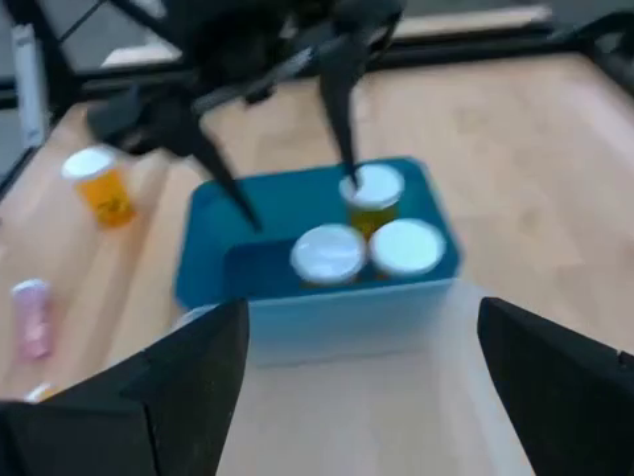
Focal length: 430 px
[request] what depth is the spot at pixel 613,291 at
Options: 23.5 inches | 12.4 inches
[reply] 12.4 inches
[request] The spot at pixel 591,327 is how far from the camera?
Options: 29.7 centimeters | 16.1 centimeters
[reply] 29.7 centimeters
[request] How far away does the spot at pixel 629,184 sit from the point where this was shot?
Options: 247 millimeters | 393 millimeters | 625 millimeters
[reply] 393 millimeters
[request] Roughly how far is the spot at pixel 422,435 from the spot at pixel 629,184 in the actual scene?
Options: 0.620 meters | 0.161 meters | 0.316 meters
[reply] 0.316 meters
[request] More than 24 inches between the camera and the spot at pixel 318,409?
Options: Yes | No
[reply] No
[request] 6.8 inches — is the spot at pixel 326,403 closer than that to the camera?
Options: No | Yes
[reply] No
